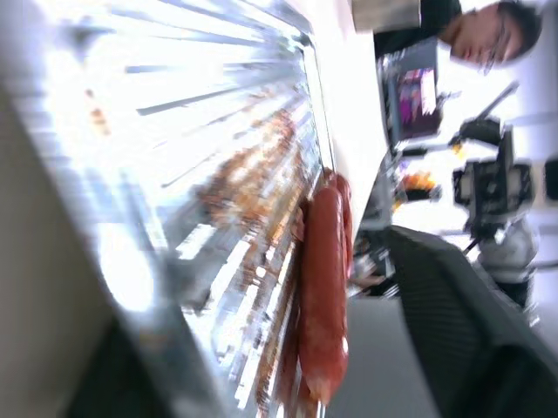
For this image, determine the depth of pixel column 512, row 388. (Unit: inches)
2.5 in
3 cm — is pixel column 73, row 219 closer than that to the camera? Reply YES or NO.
NO
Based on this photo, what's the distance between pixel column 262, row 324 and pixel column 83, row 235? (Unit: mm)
58 mm
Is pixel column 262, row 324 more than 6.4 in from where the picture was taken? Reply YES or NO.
NO
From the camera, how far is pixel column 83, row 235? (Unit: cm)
6.4 cm
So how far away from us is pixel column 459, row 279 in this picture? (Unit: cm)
6.6 cm
